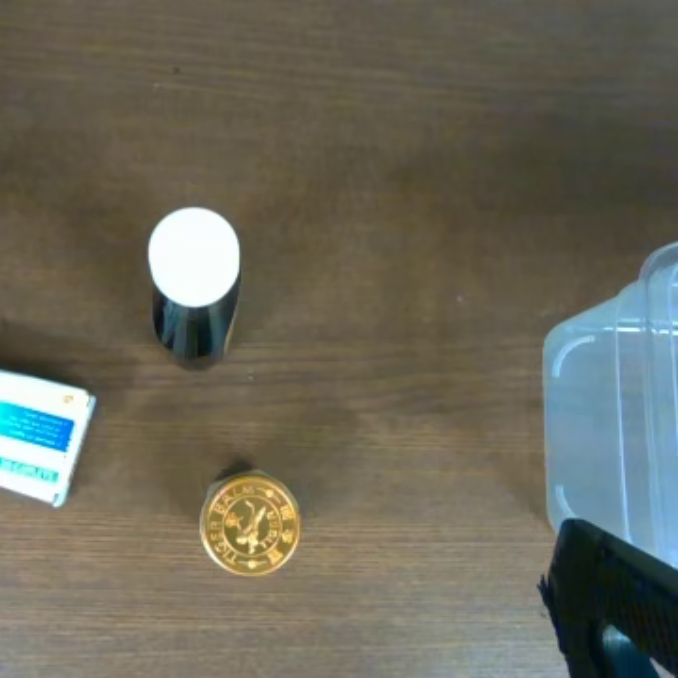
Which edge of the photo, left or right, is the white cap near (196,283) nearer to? left
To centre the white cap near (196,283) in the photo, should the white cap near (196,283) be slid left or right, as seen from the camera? right
